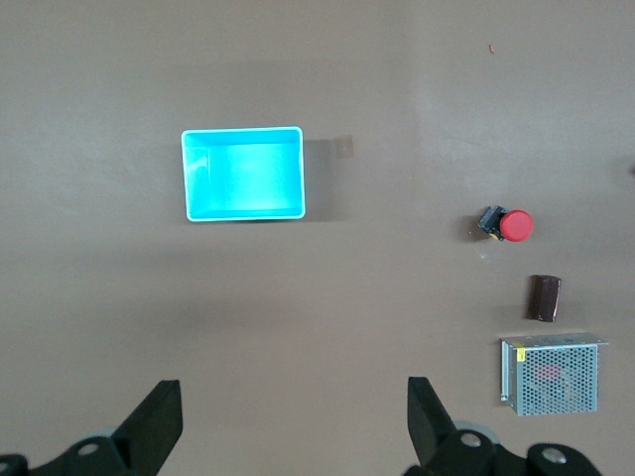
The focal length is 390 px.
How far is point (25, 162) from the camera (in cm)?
52.7
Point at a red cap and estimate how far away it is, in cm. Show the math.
Position in the image: (517, 223)
Opposite edges: (500, 226), (533, 226)
Apparent size = 533 - 500 = 33 px
Physical size: about 3.9 cm
Depth = focal length * physical size / apparent size = 390 * 3.9 / 33 = 46.1 cm
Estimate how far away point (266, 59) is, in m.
0.505
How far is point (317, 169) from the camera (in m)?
0.523
